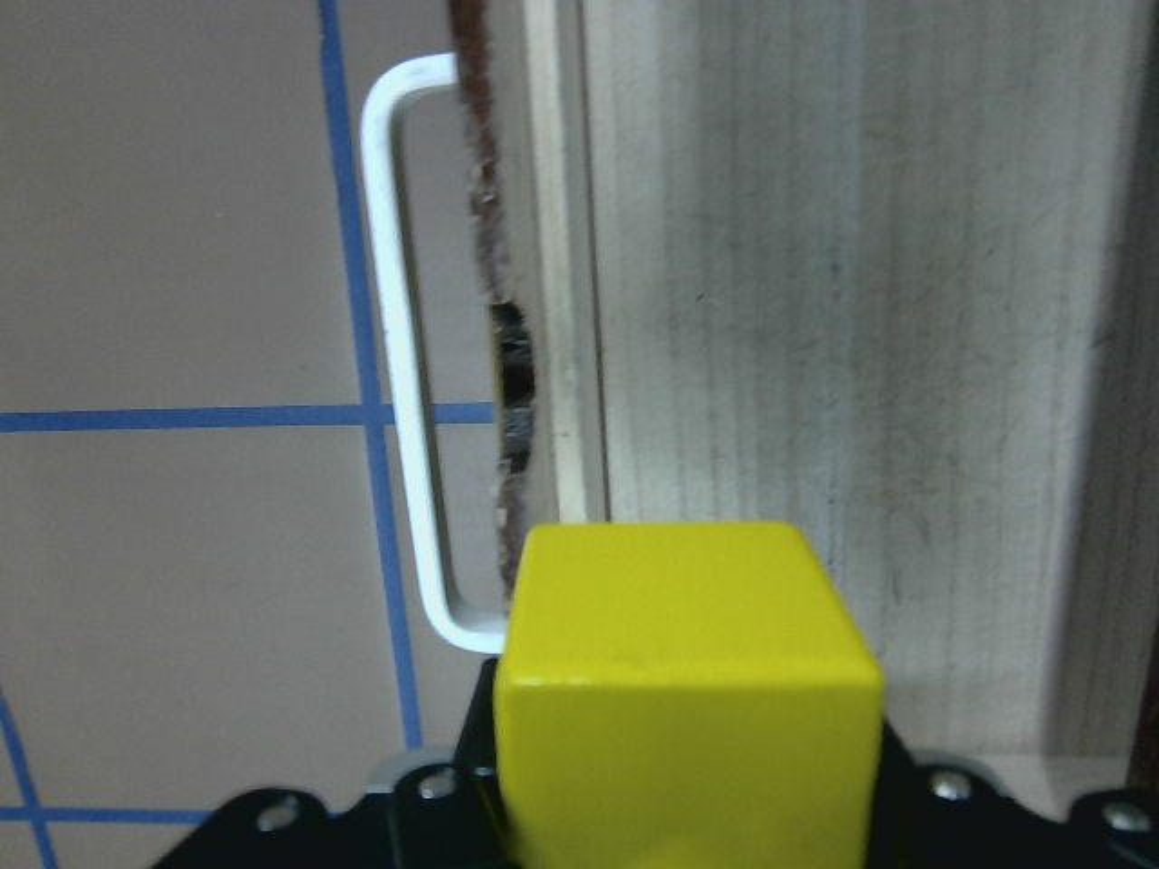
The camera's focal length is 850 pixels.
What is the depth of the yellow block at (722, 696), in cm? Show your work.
Physical size ≈ 5.0 cm
Edge pixels: (497, 696), (882, 696)
Size in pixels = 882 - 497 = 385 px
Depth = focal length · physical size / size in pixels = 850 · 5.0 / 385 = 11.0 cm
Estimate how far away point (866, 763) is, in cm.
11.1
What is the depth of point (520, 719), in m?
0.109
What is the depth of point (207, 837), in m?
0.099
